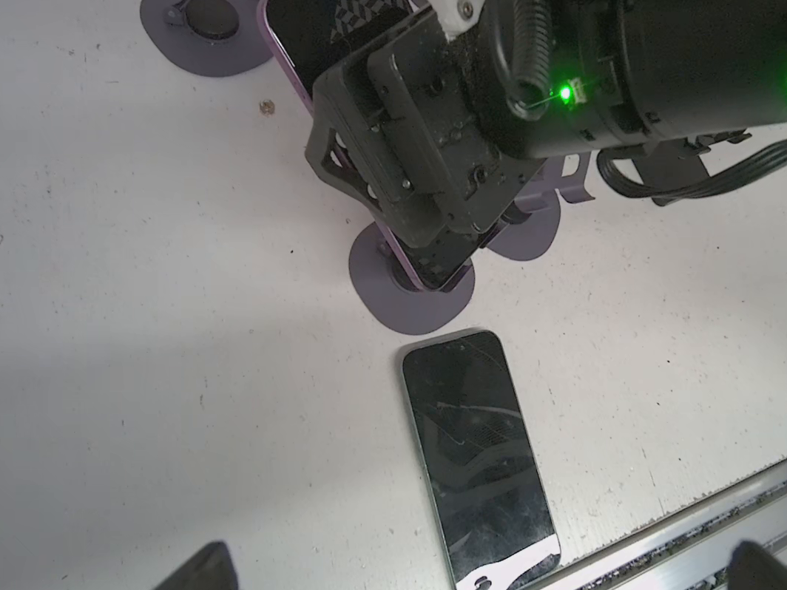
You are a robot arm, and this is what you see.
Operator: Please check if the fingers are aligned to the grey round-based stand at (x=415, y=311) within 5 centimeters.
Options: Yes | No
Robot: No
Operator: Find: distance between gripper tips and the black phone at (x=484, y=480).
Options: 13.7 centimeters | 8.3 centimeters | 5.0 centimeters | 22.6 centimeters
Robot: 22.6 centimeters
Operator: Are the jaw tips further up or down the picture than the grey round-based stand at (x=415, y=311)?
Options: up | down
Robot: down
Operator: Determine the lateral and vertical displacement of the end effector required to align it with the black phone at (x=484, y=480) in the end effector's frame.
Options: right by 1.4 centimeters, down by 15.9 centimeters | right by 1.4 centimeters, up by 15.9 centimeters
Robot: right by 1.4 centimeters, down by 15.9 centimeters
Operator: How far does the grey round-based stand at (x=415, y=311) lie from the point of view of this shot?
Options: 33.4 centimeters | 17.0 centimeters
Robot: 33.4 centimeters
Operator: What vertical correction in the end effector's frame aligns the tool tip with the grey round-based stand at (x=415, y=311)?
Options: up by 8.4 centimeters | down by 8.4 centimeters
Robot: down by 8.4 centimeters
